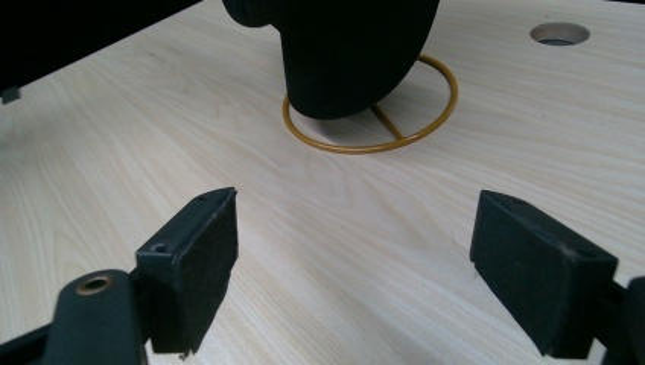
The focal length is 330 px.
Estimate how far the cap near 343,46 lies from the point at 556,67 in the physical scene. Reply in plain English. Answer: That's roughly 207 mm.
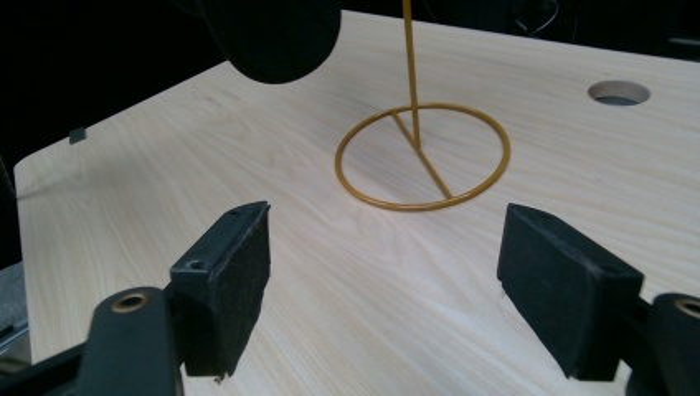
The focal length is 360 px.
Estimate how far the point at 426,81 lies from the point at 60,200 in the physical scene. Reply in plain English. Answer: That's roughly 448 mm.
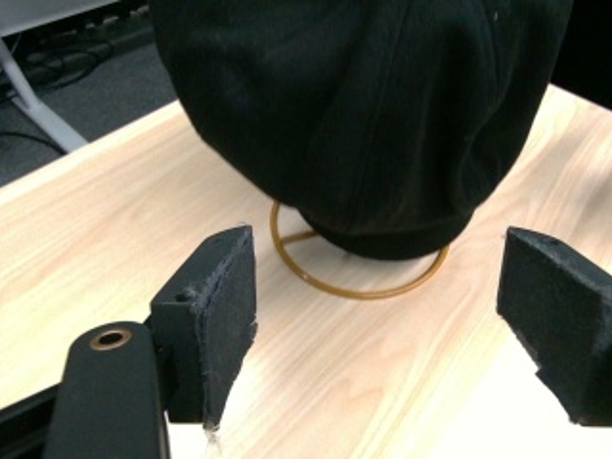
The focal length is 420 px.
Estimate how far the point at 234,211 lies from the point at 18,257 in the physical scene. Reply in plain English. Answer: That's roughly 174 mm.
